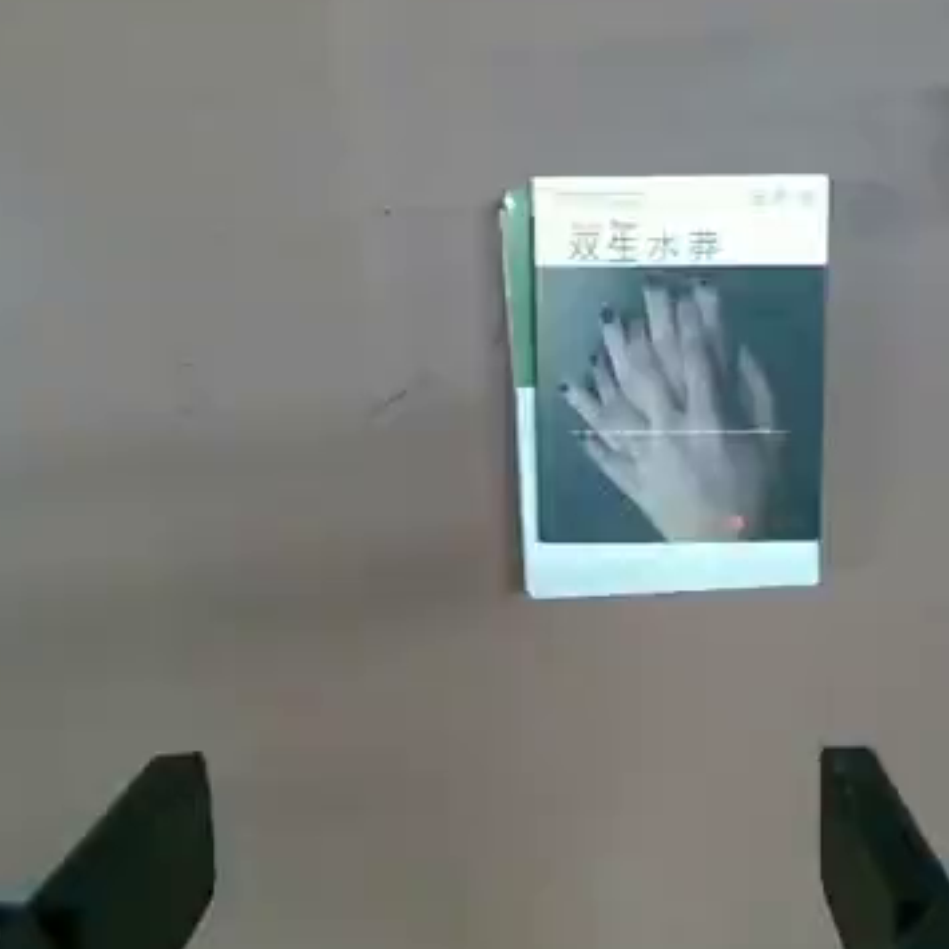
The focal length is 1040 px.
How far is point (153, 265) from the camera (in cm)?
63.1
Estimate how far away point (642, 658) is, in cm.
66.6
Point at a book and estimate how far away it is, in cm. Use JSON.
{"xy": [683, 402], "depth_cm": 59.9}
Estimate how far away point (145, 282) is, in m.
0.63
